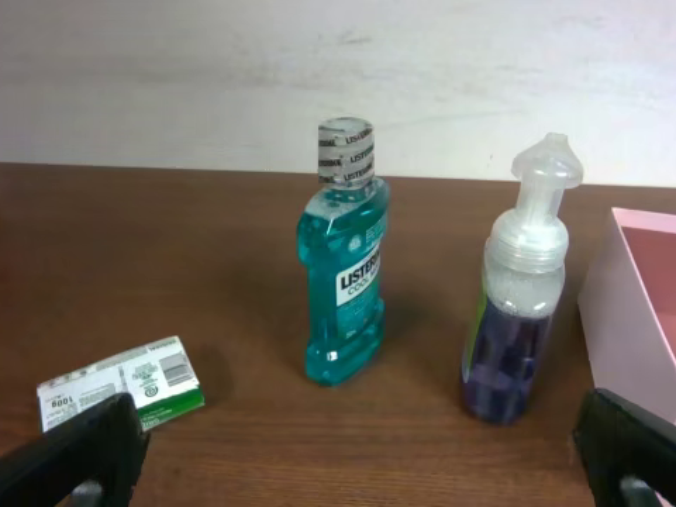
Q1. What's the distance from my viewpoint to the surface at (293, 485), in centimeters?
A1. Depth: 26.2 centimeters.

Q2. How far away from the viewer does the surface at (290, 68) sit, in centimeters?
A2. Looks like 56.3 centimeters.

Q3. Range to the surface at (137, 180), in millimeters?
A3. 618 millimeters from the camera.

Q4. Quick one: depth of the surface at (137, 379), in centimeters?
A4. 29.4 centimeters or so.

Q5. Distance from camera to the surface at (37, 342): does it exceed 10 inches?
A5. Yes.

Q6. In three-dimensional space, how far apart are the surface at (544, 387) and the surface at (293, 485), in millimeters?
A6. Around 184 millimeters.

